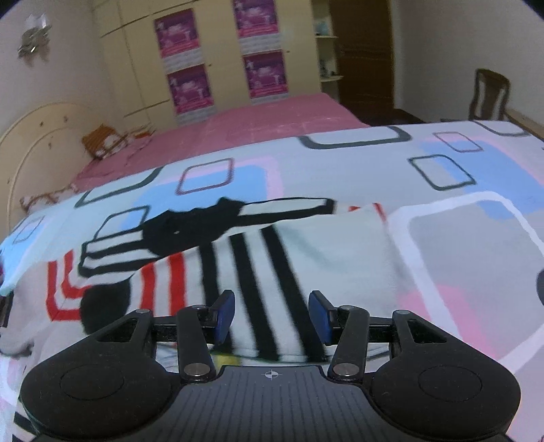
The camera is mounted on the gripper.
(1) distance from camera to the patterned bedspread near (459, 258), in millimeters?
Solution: Maybe 244 millimeters.
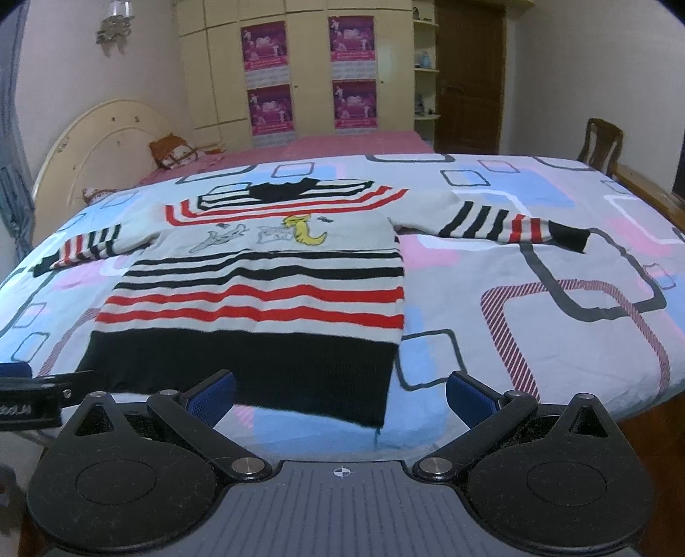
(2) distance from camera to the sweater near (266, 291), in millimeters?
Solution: Maybe 315 millimeters.
